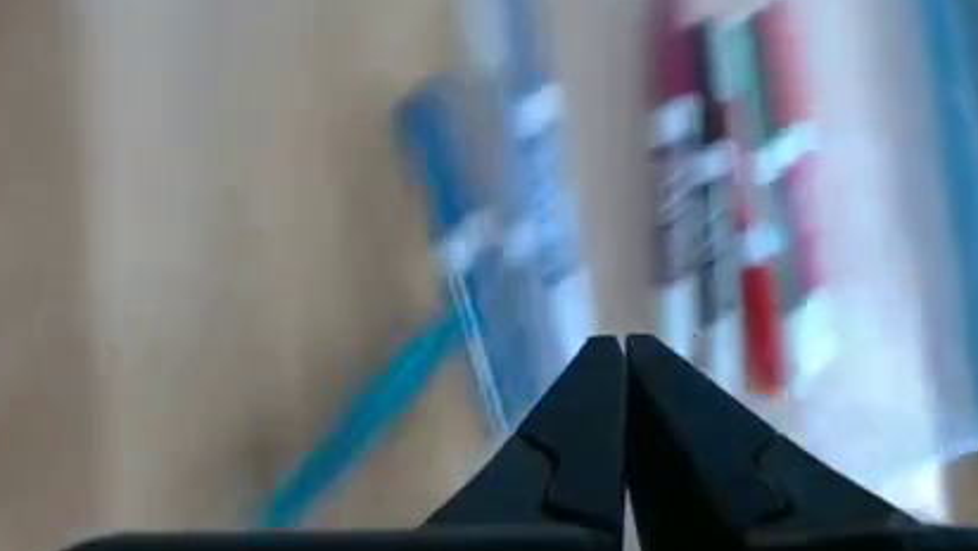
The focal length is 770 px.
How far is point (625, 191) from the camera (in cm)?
26.3
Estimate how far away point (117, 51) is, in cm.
21.0
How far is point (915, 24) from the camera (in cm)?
32.7
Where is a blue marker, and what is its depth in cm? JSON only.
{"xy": [464, 241], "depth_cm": 24.2}
